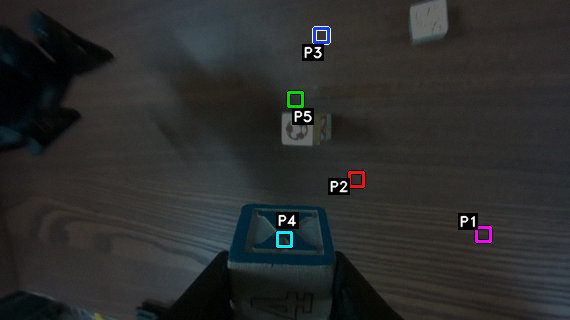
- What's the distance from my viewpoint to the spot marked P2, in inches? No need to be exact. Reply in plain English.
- The depth is 14 inches.
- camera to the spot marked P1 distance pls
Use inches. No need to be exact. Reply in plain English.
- Looks like 12 inches.
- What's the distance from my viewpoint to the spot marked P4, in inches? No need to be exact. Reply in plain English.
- Looks like 3 inches.
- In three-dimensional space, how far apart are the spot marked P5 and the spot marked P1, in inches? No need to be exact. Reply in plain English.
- Around 10 inches.
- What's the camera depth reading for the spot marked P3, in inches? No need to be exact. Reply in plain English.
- It's roughly 13 inches from the lens.
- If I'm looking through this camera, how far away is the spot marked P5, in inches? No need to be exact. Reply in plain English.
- It's 14 inches away.
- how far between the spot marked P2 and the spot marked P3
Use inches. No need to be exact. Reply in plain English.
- ~7 inches
